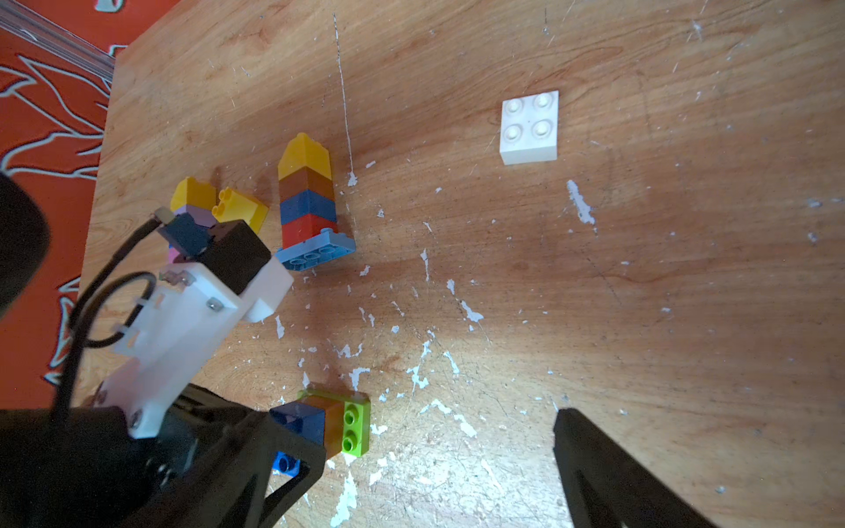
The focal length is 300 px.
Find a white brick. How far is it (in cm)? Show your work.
Pixel: (529, 128)
Endpoints: (501, 127), (557, 128)
Apparent span = √((557 - 501)² + (128 - 127)²) = 56 px
Actual span ≈ 3.2 cm
Distance = focal length · actual span / apparent span = 300 · 3.2 / 56 = 17.1 cm
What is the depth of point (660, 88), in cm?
16.7
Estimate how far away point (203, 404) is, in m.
0.140
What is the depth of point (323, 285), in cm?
25.6
